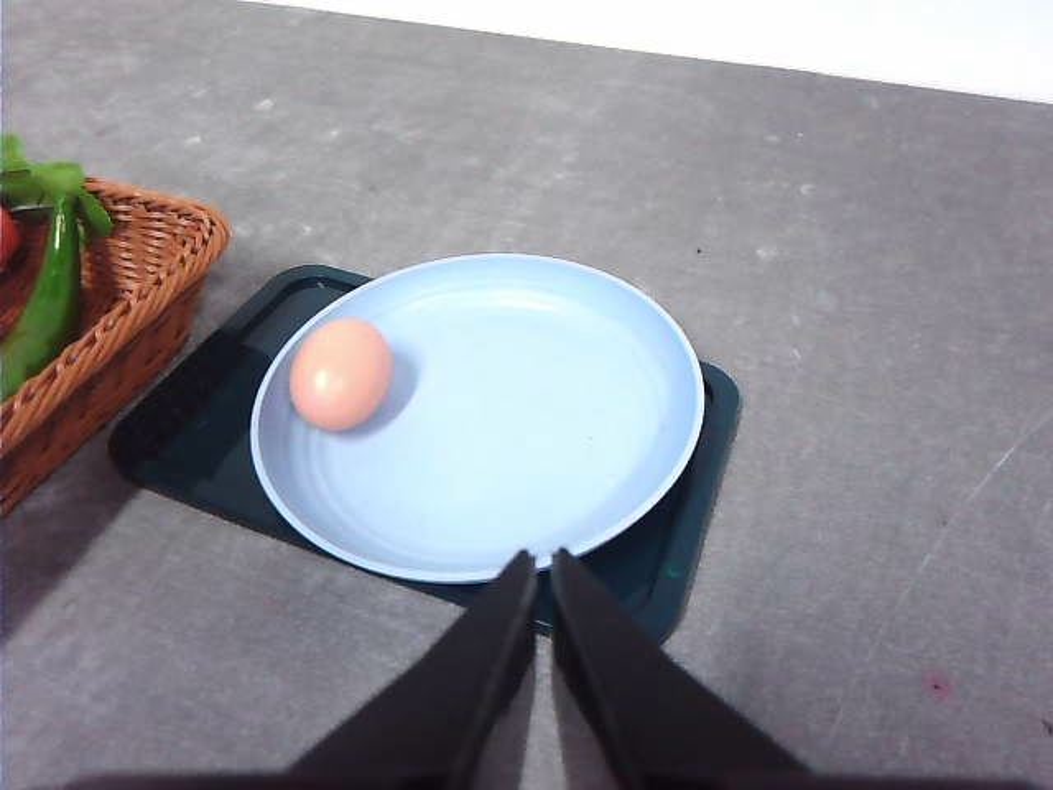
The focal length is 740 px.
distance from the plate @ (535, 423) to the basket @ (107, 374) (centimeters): 19.2
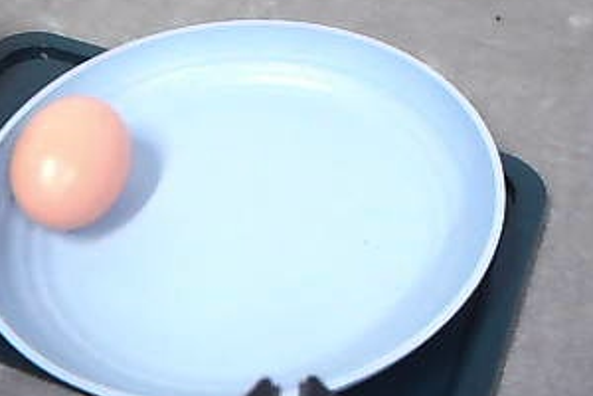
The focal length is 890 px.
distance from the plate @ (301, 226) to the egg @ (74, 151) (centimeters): 9.1
